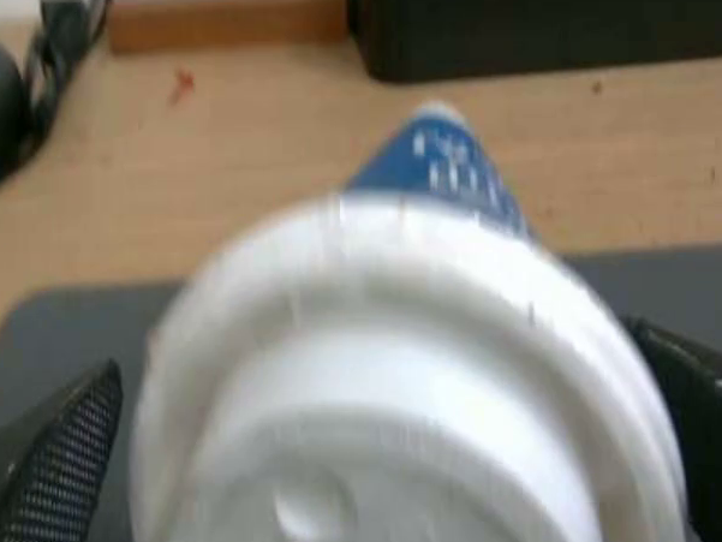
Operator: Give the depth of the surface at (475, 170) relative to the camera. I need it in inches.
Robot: 6.7 inches or so.
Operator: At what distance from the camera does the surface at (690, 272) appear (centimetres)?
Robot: It's roughly 24.2 centimetres from the lens.
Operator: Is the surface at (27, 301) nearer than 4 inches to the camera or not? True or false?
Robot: False
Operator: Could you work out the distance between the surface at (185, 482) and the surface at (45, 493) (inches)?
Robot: It comes to 0.9 inches.
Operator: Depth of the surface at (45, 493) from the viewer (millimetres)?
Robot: It's roughly 86 millimetres from the lens.
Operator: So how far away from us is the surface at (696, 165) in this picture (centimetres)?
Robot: Roughly 29.8 centimetres from the viewpoint.
